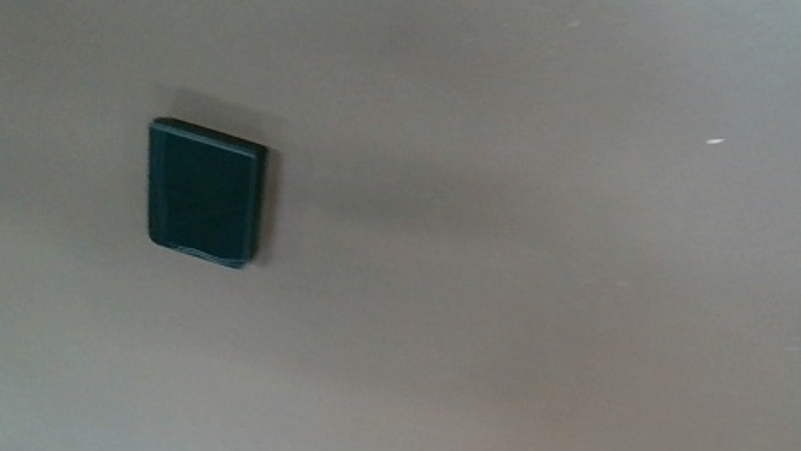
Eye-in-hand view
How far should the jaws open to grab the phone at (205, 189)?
7.6cm
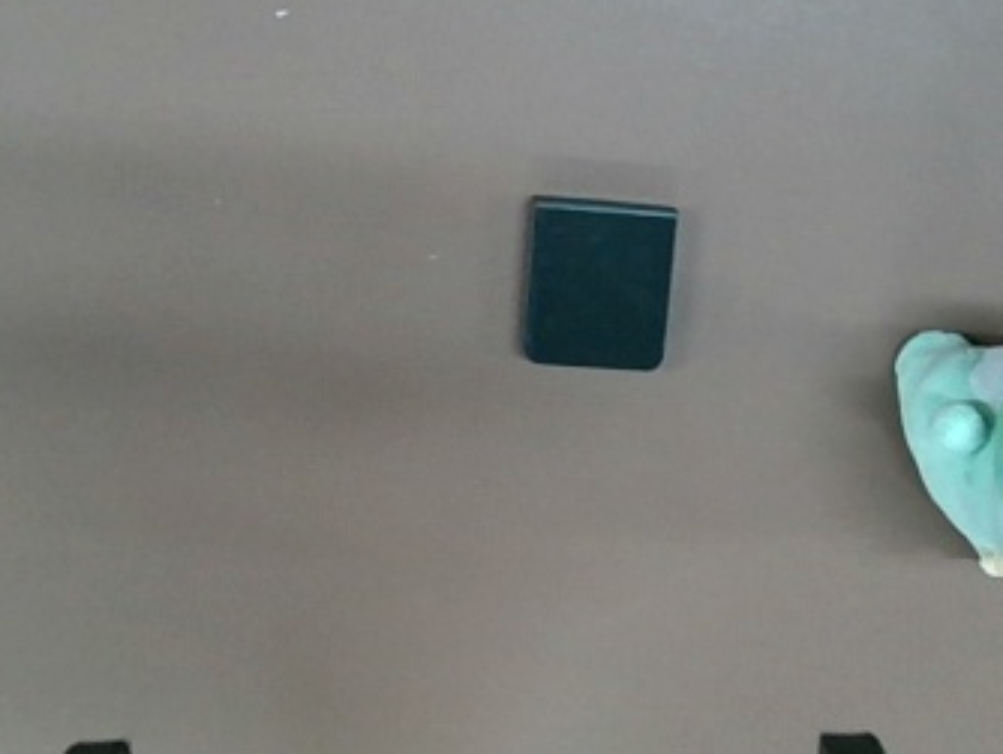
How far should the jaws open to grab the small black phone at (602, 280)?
7.3cm
